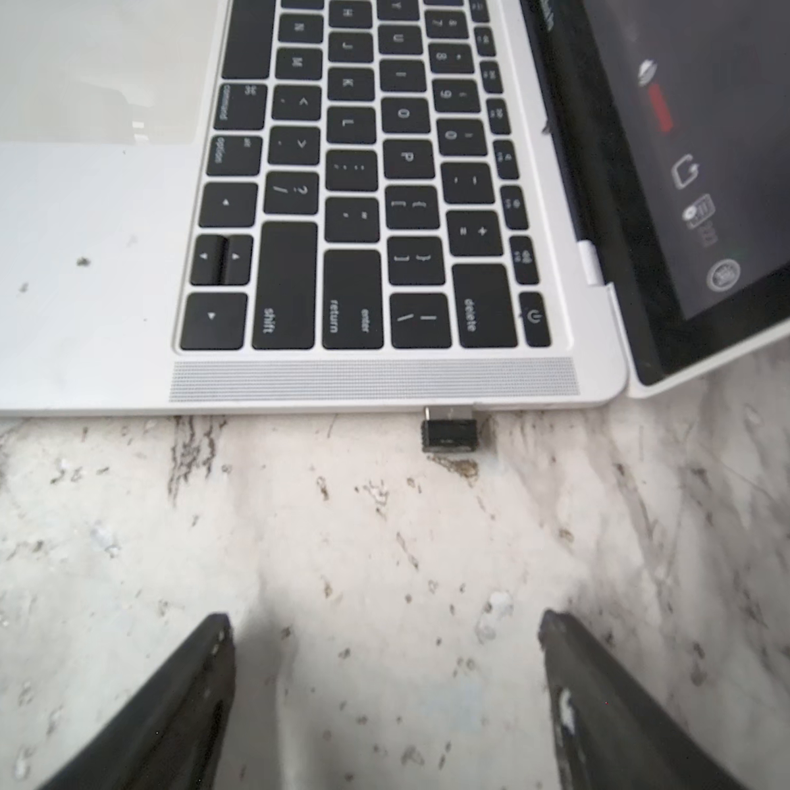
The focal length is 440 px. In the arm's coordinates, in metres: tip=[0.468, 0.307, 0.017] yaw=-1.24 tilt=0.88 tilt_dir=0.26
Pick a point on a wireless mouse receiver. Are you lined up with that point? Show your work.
Wireless mouse receiver: at (449, 434)
Where the gripper would land if lowered straight down: (379, 642)
Gap right in the picture ≈ 0.017 m
Gap up in the picture ≈ 0.044 m
Picture right, in the arm's axes = (cos(yaw), sin(yaw)) = (cos(-1.24), sin(-1.24)) = (0.325, -0.946)
Picture up, in the arm's axes = (-sin(yaw), cos(yaw)) = (0.946, 0.325)
Move = gap right * picture right + gap up * picture up = 0.017 * (0.325, -0.946) + 0.044 * (0.946, 0.325) = (0.047, -0.002) m
Target = tip + move = (0.468, 0.307) + (0.047, -0.002) = (0.515, 0.305) m
Length of the move = sqrt(0.047^2 + (-0.002)^2) = 0.047 m
Lined up (within 0.02 m)? 0.047 >= 0.02, so no
